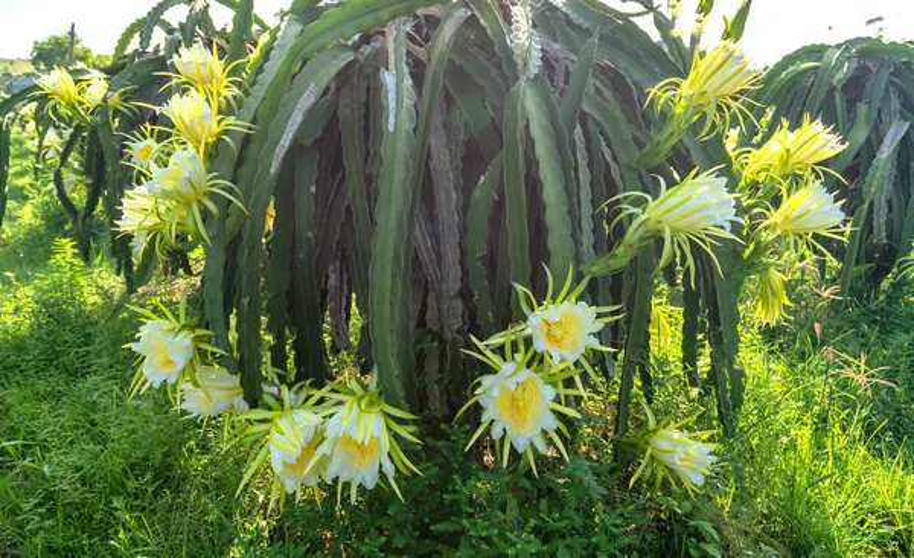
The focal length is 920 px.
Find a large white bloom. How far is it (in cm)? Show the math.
Position in the image: (792, 151)
Edges: (742, 168), (840, 136)
Size in the image = √((840 - 742)² + (168 - 136)²) = 103 px
Real size ≈ 19.1 cm
Distance = focal length · real size / size in the image = 920 · 19.1 / 103 = 170.6 cm
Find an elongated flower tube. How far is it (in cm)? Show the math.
Position in the image: (674, 223)
Edges: (582, 269), (731, 195)
Size in the image = √((731 - 582)² + (269 - 195)²) = 166 px
Real size ≈ 26.0 cm
Distance = focal length · real size / size in the image = 920 · 26.0 / 166 = 144.1 cm
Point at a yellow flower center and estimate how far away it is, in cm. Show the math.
Position in the image: (520, 404)
Edges: (508, 427), (535, 378)
Size in the image = √((535 - 508)² + (427 - 378)²) = 56 px
Real size ≈ 8.7 cm
Distance = focal length · real size / size in the image = 920 · 8.7 / 56 = 142.9 cm
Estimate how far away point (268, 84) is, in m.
1.611
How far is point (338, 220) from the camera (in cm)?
184.5
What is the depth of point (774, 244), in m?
1.689
